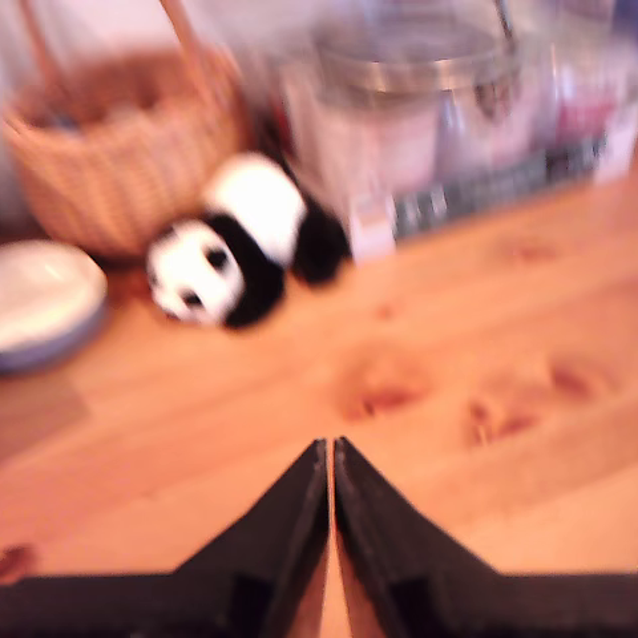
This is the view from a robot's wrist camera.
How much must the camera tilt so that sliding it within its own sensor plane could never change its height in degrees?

49 degrees

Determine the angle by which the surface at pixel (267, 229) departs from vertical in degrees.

28 degrees

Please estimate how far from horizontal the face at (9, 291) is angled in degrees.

7 degrees

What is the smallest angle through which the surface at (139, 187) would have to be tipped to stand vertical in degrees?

3 degrees

